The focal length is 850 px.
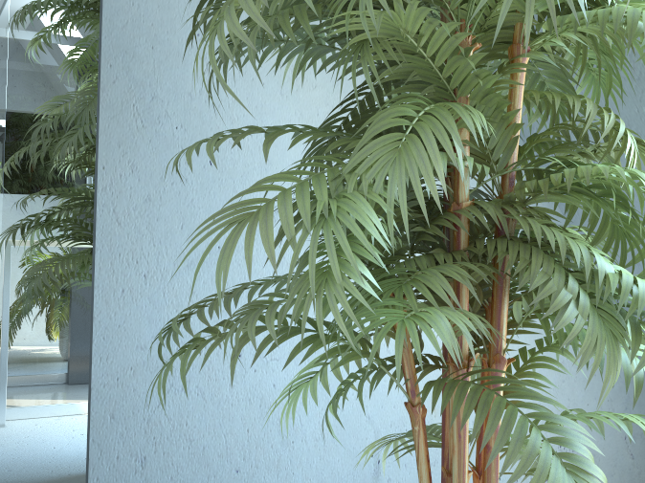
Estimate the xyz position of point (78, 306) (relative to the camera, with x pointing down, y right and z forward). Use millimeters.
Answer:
(159, -598, 2147)

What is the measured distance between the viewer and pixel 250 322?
1.16 meters

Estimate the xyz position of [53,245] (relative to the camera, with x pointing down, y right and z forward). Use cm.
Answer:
(1, -65, 212)

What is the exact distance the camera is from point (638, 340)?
1116 mm

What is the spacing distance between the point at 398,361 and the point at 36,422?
1.35 metres

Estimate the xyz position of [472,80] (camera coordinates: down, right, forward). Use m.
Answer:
(-0.24, 0.22, 1.24)

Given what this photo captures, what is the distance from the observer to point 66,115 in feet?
6.98

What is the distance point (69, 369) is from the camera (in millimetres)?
2139

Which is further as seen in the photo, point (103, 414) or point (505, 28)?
point (103, 414)

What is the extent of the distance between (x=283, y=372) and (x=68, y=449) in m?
0.58

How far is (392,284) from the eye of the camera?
1.20 meters

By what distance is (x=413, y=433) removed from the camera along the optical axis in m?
1.36

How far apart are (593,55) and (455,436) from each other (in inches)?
29.2

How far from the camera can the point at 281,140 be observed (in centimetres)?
236

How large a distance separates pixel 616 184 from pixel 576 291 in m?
0.30

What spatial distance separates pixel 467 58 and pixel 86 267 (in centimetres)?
130

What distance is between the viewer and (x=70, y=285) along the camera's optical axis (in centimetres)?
214

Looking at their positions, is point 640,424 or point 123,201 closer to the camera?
point 640,424

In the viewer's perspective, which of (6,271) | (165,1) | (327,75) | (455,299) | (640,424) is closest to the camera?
(455,299)

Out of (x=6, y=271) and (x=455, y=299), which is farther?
(x=6, y=271)

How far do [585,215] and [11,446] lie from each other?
1.46m

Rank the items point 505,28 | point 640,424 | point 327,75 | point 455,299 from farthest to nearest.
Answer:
point 327,75 > point 505,28 > point 640,424 > point 455,299

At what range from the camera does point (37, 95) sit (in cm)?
210
